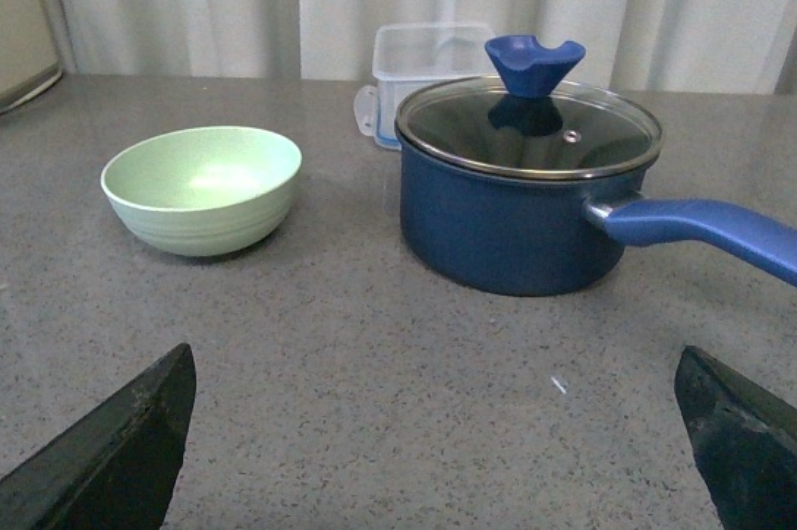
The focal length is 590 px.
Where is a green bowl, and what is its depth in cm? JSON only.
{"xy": [202, 192], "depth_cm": 45.2}
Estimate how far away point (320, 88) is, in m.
0.716
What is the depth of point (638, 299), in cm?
35.9
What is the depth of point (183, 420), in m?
0.095
